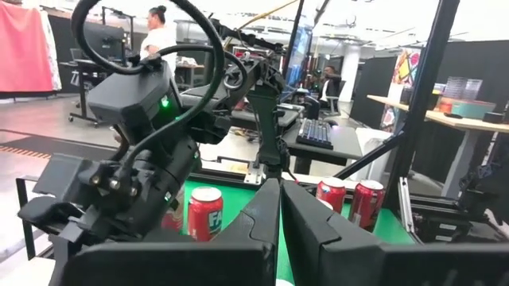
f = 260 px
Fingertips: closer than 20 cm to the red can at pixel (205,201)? no
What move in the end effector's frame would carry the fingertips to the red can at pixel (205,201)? 10.2 cm to the left; 19.4 cm down; 29.9 cm forward
